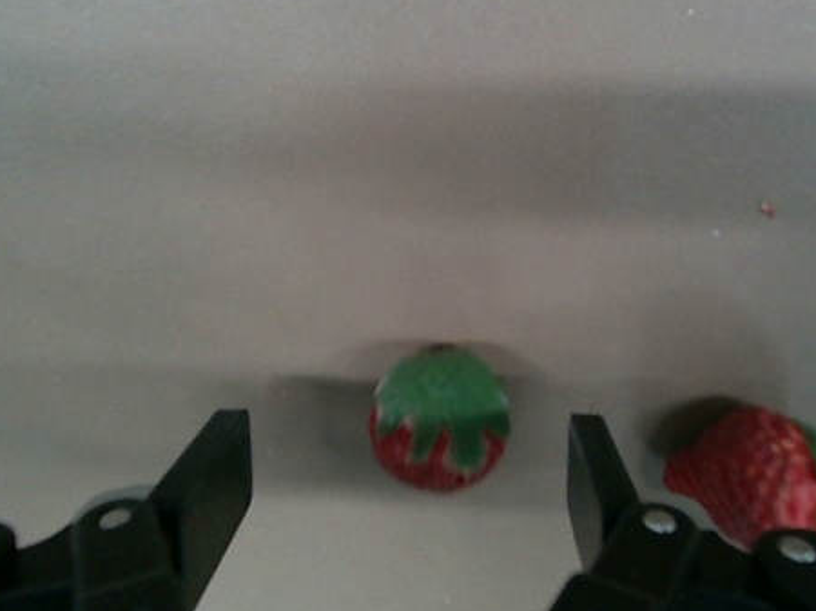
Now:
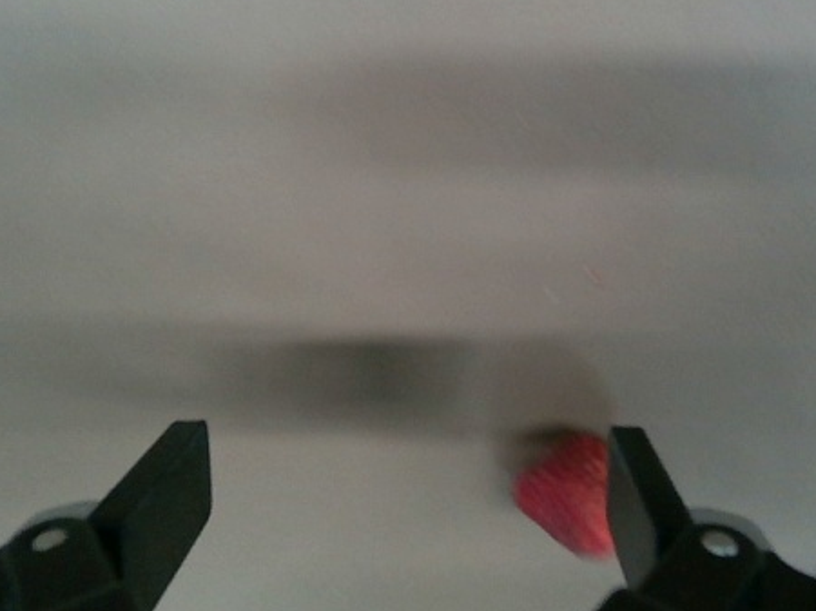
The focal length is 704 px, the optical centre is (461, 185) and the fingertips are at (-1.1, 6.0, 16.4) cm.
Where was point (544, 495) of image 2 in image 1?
[712, 478]
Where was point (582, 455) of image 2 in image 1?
[765, 434]
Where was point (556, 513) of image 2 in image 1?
[725, 493]
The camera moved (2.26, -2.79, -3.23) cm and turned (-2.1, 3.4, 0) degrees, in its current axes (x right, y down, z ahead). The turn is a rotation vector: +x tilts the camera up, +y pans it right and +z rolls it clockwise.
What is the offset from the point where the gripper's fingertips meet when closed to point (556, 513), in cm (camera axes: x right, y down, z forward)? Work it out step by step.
In image 1: (725, 493)
Lens distortion: small
With the camera's turn undone = (725, 493) rotated by (2.1, -3.4, 0) degrees = (675, 457)
Parallax in x = 675 − 556 = 119 px
Pixels from centre = 675 − 461 = 214 px
Depth = (focal length × move right − pixels from centre × move ahead) / parallax = (704 × 2.26 − 214 × (-3.23)) / 119 = (1591.04 − (-691.22)) / 119 = 2282.26 / 119 = 19.2 cm
Right of the camera = (x − centre x) × depth / focal length = (556 − 461) × 19.2 / 704 = 2.6 cm
Down from the camera = (y − centre y) × depth / focal length = (513 − 185) × 19.2 / 704 = 8.9 cm
Offset = (right, down, depth) − fingertips = (2.6, 8.9, 19.2) − (-1.1, 6.0, 16.4) = (3.7, 2.9, 2.8) cm
Between the fingers? no
